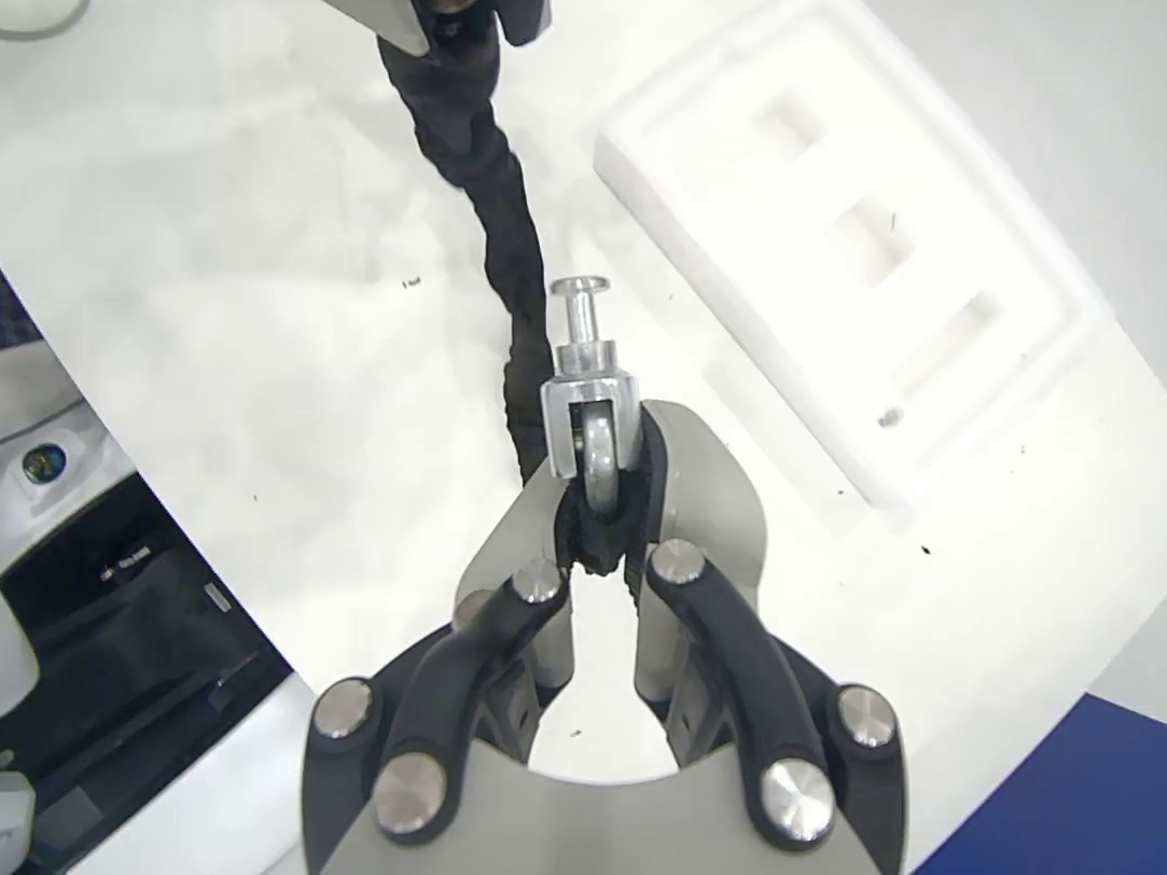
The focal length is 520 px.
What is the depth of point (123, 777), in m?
0.54
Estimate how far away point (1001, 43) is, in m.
1.04
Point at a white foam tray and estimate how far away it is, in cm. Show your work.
Position in the image: (799, 166)
Edge pixels: (701, 48), (1006, 419)
Size in pixels = sqrt((1006 - 701)^2 + (419 - 48)^2) = 480 px
Actual size ≈ 30.8 cm
Depth = focal length * actual size / size in pixels = 520 * 30.8 / 480 = 33.4 cm
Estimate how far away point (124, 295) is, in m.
0.32
